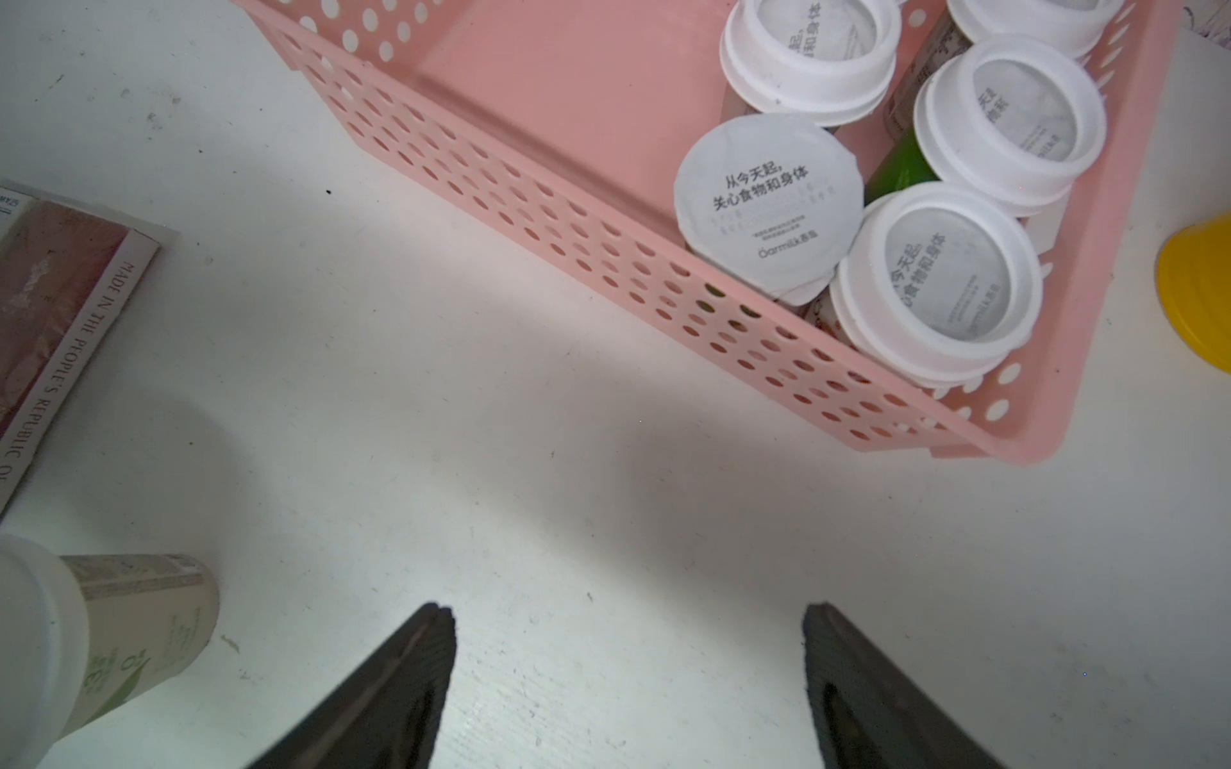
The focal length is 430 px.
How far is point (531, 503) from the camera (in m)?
0.203
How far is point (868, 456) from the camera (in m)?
0.218
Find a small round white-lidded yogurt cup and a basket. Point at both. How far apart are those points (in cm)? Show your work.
Small round white-lidded yogurt cup: at (767, 182), depth ~ 17.1 cm
Basket: at (540, 107), depth ~ 25.1 cm
Difference in the image plane ~ 12.9 cm
Depth difference = 25.1 - 17.1 = 8.0 cm
Total distance = sqrt(difference in the image plane**2 + depth difference**2) = sqrt(12.9**2 + 8.0**2) = 15.2 cm
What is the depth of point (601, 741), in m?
0.183
